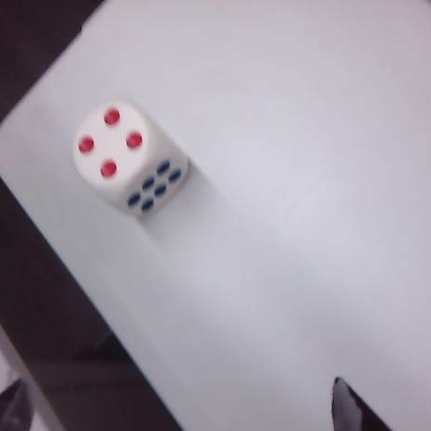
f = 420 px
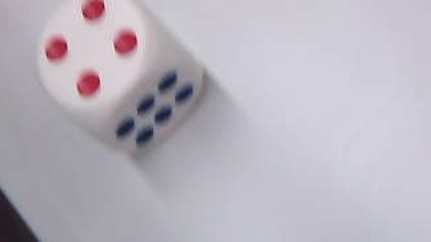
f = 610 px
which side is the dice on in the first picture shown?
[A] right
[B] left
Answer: [B] left
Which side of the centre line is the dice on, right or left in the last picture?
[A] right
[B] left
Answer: [B] left
